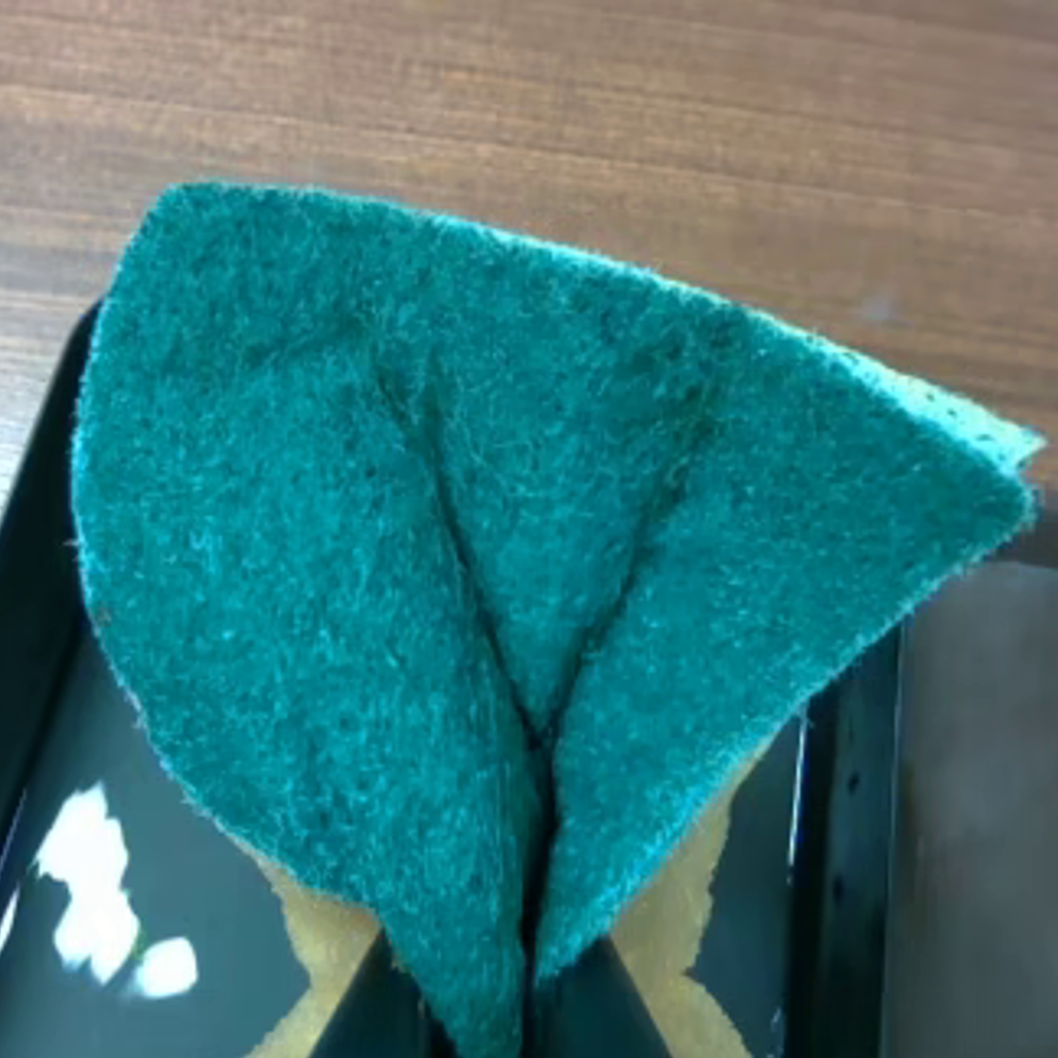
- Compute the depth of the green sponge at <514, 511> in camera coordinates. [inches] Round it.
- 3 in
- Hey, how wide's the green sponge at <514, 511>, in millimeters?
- 57 mm
